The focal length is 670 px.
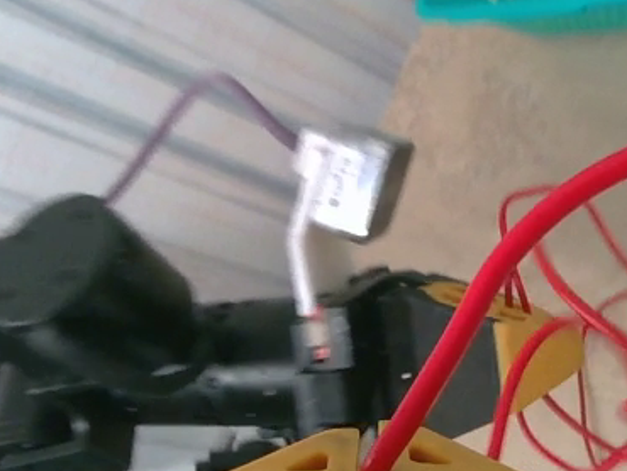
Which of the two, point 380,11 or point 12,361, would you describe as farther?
point 380,11

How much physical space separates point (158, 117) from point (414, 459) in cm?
69.7

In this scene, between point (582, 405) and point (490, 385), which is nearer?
point (490, 385)

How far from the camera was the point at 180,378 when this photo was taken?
0.276 meters

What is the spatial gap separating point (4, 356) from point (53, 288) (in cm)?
4.7

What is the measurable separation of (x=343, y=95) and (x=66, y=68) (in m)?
0.311

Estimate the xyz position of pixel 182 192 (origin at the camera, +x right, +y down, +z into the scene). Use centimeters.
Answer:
(-14.8, -4.9, 77.0)

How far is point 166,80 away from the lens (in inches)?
28.74

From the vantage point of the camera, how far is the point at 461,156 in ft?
2.007

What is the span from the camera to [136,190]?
751 mm

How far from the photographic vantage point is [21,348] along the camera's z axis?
25.3cm

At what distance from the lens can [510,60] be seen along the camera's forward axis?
59.3 cm

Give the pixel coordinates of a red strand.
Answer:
(619,165)

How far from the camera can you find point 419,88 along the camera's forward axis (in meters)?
0.712

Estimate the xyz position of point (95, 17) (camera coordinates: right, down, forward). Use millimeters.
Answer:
(-220, -221, 687)

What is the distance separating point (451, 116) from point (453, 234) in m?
0.131

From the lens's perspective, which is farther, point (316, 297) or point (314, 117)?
point (314, 117)

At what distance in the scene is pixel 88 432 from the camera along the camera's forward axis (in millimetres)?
298
